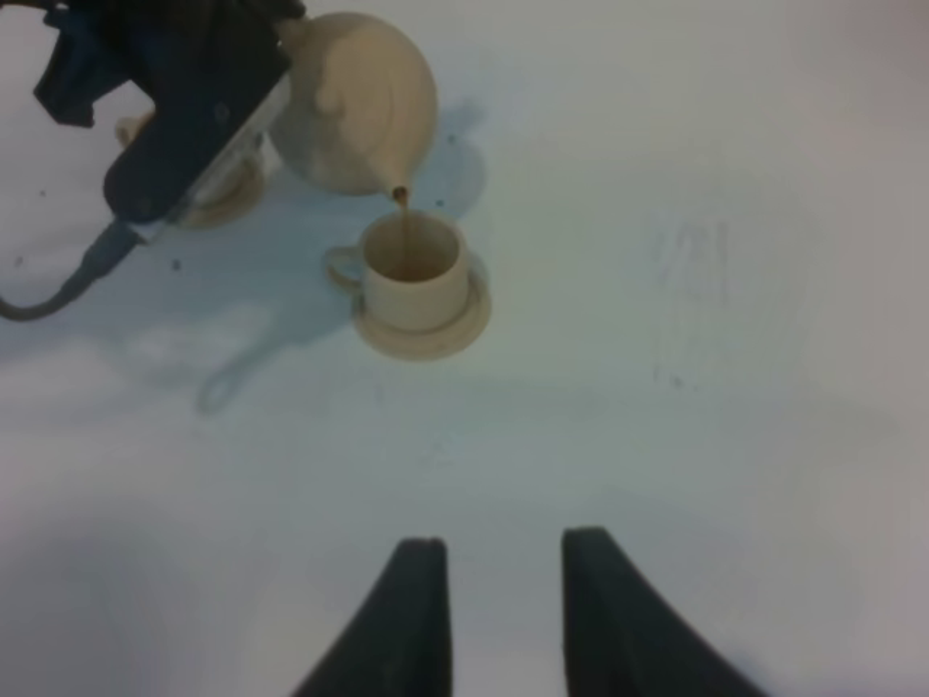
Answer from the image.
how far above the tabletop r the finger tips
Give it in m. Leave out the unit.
0.250
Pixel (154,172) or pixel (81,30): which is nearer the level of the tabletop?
pixel (154,172)
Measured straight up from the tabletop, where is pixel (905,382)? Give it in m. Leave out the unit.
0.000
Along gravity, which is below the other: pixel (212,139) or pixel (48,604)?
pixel (48,604)
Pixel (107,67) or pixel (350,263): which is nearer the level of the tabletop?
pixel (350,263)
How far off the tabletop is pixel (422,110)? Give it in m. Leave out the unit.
0.128
